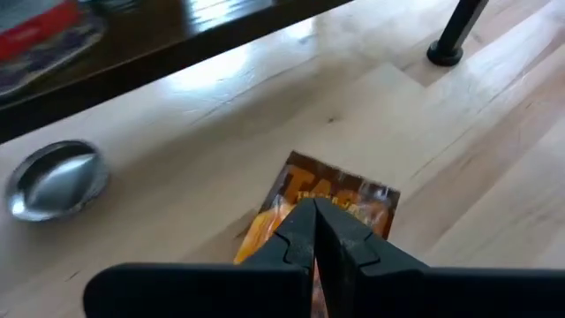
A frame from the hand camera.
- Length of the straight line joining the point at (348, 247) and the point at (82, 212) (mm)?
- about 189 mm
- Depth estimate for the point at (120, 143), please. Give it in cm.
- about 21.4 cm
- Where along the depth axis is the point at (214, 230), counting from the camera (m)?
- about 0.180 m
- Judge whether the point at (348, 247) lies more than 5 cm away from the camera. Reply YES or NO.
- YES
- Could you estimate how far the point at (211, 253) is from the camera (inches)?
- about 6.8 in
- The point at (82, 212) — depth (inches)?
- about 7.3 in
